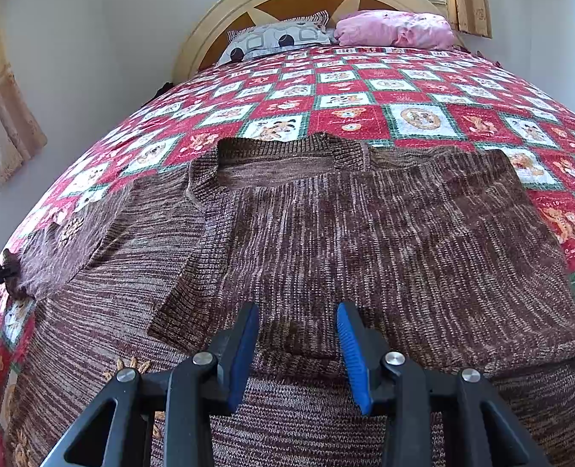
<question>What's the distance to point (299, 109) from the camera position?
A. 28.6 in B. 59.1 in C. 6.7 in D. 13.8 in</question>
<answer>D</answer>
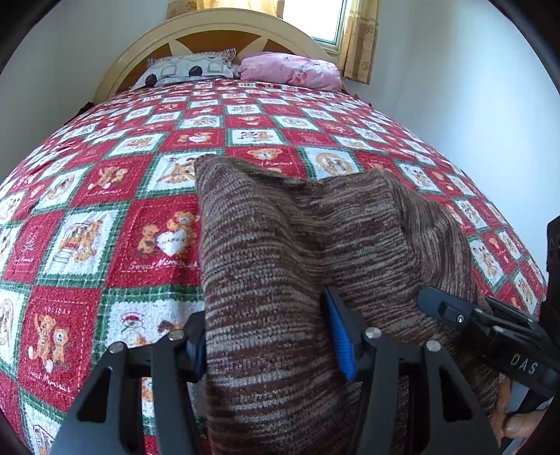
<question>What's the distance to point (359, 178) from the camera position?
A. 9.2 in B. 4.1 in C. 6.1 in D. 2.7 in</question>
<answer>C</answer>
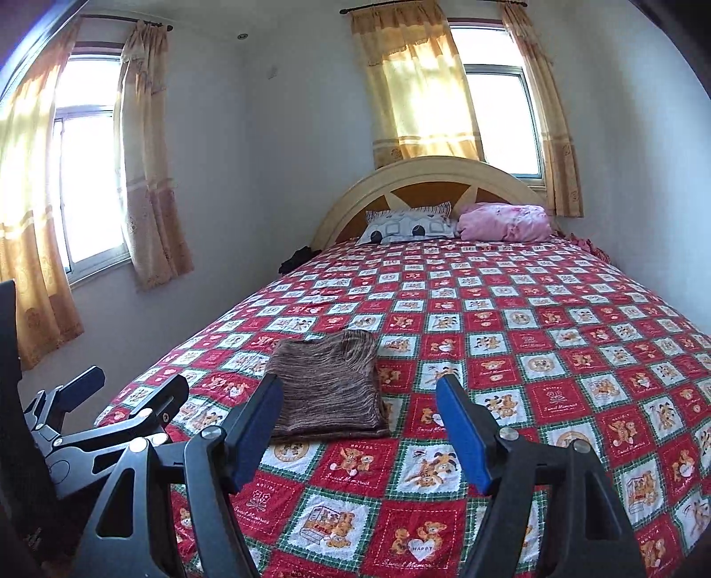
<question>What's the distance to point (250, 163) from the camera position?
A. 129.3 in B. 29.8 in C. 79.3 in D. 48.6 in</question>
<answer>C</answer>
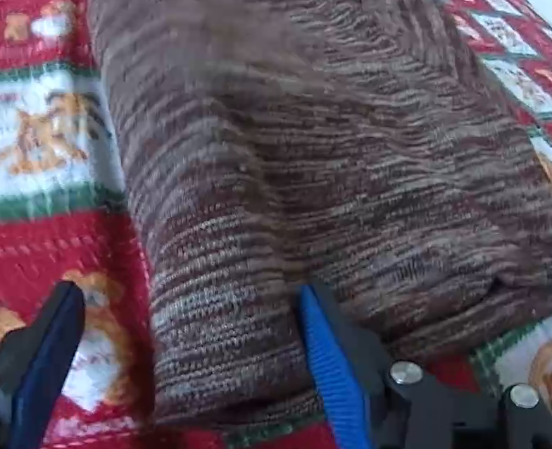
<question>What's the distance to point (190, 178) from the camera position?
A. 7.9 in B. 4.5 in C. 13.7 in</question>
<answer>B</answer>
